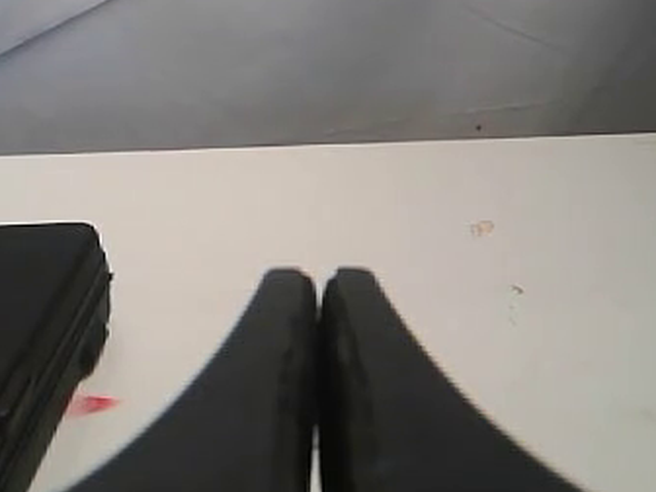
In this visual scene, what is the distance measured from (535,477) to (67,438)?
415 millimetres

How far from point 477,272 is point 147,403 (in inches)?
7.70

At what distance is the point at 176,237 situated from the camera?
23.64 inches

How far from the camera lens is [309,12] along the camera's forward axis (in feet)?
2.950

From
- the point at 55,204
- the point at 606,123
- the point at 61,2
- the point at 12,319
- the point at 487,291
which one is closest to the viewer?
the point at 12,319

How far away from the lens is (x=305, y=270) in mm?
559

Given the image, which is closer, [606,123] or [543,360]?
[543,360]

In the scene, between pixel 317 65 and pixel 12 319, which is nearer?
pixel 12 319

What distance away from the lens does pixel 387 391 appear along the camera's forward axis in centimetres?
8.8

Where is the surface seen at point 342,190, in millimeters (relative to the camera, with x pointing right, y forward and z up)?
(10, 638, 37)

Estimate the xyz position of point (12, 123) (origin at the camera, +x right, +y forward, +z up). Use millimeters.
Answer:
(-322, 970, 124)

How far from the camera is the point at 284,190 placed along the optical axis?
643mm

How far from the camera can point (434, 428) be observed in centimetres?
8.1

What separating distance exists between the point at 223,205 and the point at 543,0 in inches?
16.81

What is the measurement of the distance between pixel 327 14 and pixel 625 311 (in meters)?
0.487

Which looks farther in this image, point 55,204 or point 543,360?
point 55,204

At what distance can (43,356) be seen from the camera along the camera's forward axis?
17.30 inches

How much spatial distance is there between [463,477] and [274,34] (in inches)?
34.24

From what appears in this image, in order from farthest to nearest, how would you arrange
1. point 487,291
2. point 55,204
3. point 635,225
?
1. point 55,204
2. point 635,225
3. point 487,291

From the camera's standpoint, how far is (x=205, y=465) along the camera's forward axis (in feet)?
0.243

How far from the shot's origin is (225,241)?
0.595 m

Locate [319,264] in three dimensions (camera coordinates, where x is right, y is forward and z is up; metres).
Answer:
(-0.005, 0.564, -0.011)

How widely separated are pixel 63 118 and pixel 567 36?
50.7cm
